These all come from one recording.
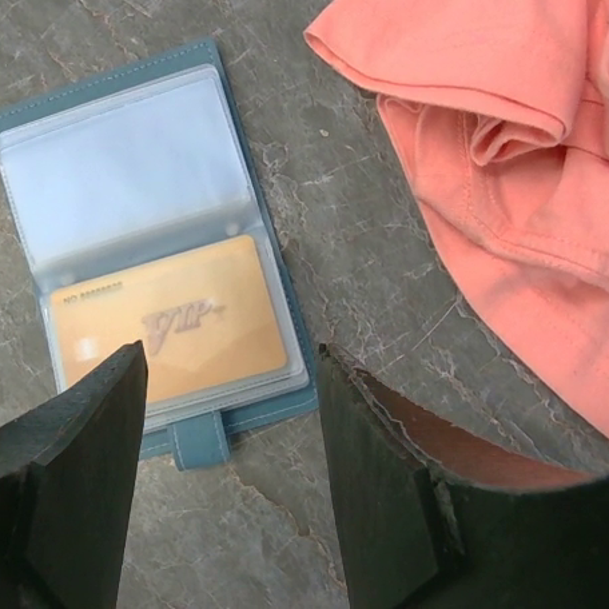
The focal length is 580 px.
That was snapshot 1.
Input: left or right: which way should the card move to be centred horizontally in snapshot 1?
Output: right
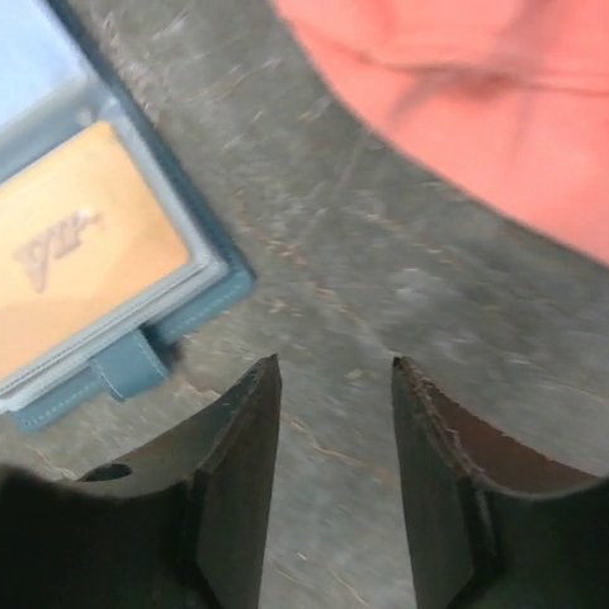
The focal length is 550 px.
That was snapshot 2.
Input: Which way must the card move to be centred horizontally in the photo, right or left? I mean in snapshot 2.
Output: right
